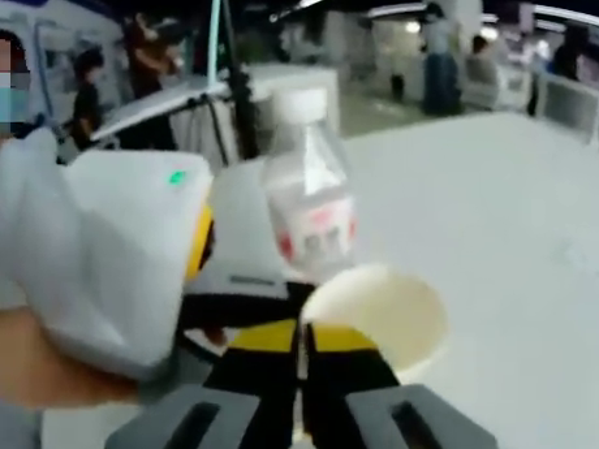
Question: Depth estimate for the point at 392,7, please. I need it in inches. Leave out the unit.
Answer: 142.3

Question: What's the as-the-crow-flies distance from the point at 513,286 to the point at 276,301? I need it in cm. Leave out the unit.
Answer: 22.9

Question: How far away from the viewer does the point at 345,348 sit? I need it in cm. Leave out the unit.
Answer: 9.6

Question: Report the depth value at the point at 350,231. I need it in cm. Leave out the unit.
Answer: 18.4

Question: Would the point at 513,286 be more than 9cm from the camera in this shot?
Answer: Yes.

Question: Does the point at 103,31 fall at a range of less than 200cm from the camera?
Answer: No.

